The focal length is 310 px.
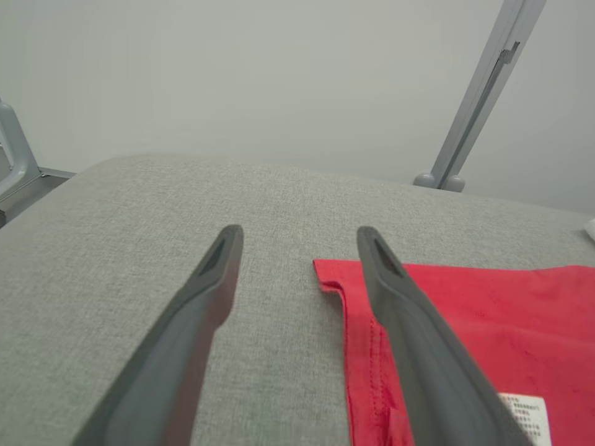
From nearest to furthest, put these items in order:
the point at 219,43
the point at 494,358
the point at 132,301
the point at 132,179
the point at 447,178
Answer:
the point at 494,358 < the point at 132,301 < the point at 132,179 < the point at 219,43 < the point at 447,178

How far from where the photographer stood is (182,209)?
0.895ft

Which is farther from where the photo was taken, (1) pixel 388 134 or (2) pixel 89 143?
(2) pixel 89 143

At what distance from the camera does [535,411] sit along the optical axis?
148 millimetres

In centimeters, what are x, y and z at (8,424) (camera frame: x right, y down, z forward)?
(-13.4, 9.4, 13.9)

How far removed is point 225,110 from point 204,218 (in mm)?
419

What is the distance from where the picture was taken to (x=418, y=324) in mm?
68

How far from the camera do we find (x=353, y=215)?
0.937 feet

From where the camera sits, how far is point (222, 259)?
3.53 inches

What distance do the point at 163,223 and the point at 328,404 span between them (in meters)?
0.185

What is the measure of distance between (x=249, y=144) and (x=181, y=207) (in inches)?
16.12

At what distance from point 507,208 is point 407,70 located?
31.3 centimetres

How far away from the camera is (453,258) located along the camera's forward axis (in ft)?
0.810

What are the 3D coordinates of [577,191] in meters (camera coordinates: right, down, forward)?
(0.599, -0.068, 0.610)

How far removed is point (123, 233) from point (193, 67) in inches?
17.62

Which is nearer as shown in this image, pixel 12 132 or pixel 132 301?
pixel 132 301

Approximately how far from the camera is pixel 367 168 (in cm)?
64.7

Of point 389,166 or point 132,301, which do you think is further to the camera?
point 389,166

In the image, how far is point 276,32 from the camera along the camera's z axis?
0.511 m

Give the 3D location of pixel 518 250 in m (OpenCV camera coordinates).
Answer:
(0.200, 0.025, 0.265)

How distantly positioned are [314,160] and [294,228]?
417mm

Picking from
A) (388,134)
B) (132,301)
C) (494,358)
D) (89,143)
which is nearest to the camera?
(494,358)

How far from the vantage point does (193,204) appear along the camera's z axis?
0.914 feet
